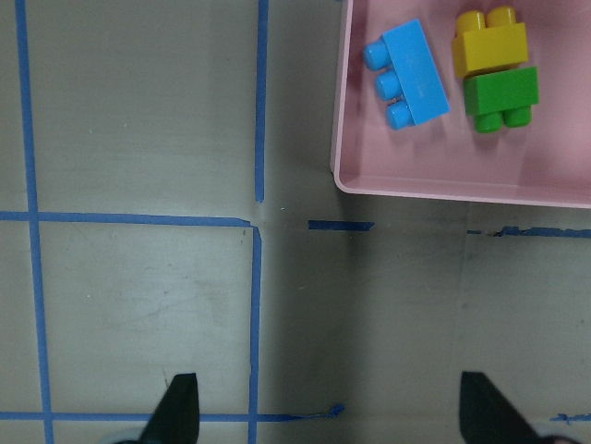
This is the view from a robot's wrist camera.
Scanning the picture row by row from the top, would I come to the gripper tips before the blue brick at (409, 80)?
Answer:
nope
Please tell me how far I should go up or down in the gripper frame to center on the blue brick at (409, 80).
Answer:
up by 16.7 cm
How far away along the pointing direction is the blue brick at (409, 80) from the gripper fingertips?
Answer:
about 28.4 cm
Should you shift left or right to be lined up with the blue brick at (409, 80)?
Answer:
right
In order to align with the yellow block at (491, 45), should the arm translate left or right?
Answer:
right
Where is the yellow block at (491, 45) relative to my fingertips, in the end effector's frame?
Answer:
right by 17.5 cm, up by 20.1 cm and forward by 28.4 cm
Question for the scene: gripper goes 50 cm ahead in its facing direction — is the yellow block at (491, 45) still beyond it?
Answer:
nope
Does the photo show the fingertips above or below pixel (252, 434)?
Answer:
above
